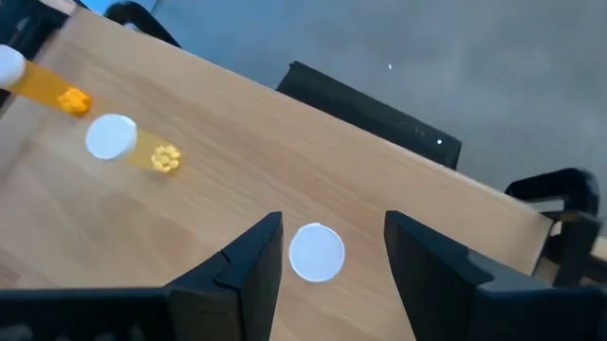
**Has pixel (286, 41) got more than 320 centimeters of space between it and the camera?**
nope

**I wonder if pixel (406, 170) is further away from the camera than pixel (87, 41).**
nope

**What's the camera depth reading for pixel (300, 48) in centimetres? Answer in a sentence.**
The depth is 132.5 centimeters.

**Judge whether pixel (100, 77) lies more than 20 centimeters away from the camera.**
yep

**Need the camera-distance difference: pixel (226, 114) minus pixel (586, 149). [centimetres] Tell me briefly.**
Just about -88.1 centimeters.

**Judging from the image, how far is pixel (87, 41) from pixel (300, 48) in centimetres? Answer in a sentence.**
It's about 115.3 centimeters.

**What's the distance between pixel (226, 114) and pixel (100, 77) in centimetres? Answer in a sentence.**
I'd say 12.0 centimeters.

